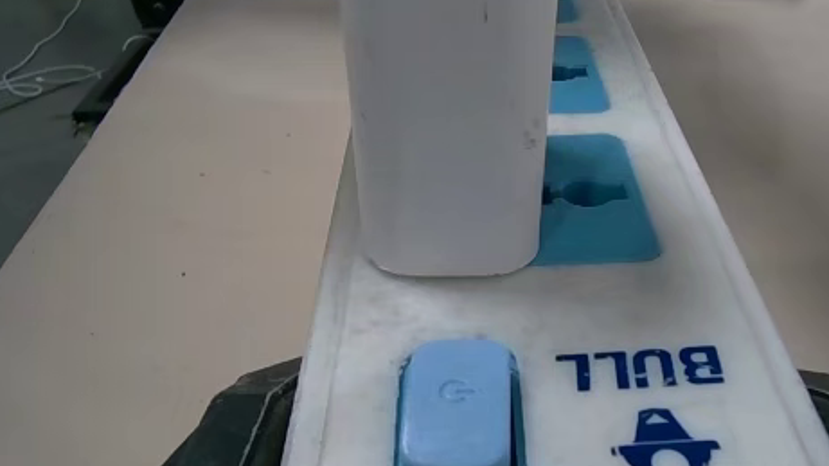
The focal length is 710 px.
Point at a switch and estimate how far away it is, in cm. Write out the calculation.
Position in the image: (457, 418)
Edge pixels: (400, 418), (511, 418)
Size in the image = 511 - 400 = 111 px
Actual size ≈ 1.1 cm
Distance from the camera = focal length * actual size / size in the image = 710 * 1.1 / 111 = 7.0 cm
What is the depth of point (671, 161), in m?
0.107
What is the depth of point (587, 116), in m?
0.117
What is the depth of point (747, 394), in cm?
7.3
